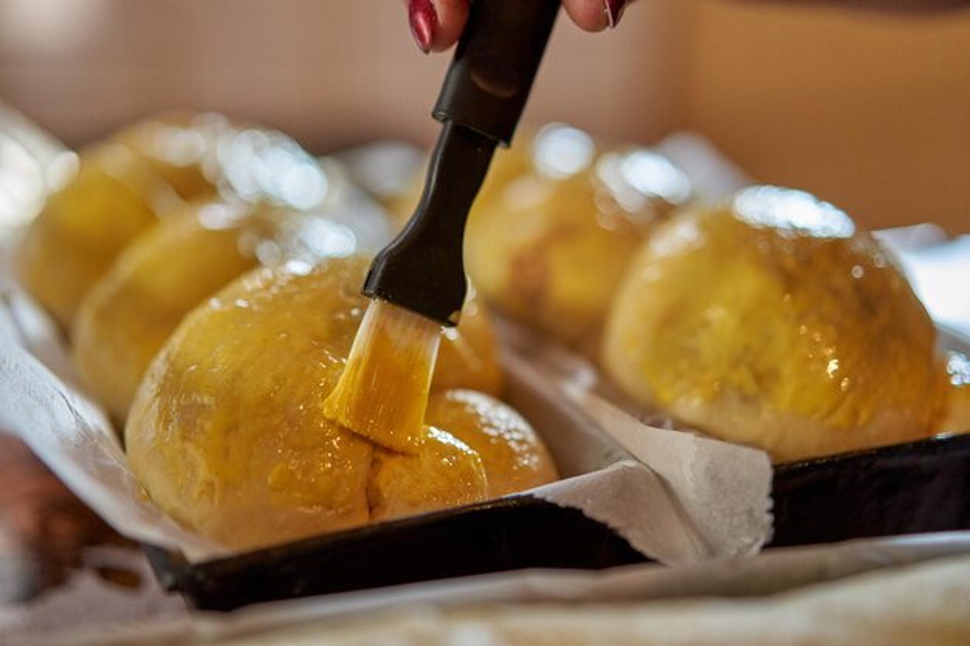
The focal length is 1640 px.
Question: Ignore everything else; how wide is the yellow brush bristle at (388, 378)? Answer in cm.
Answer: Close to 2.6 centimetres.

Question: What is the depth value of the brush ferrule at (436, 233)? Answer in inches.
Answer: Roughly 19.1 inches from the viewpoint.

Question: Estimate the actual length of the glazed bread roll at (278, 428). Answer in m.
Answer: Estimated 0.124 metres.

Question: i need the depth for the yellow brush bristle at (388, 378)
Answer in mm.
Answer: Maybe 482 millimetres.

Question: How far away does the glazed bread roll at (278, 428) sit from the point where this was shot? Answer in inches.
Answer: About 18.8 inches.

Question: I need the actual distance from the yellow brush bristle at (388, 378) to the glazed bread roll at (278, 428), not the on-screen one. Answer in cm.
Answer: About 3.5 centimetres, straight-line.

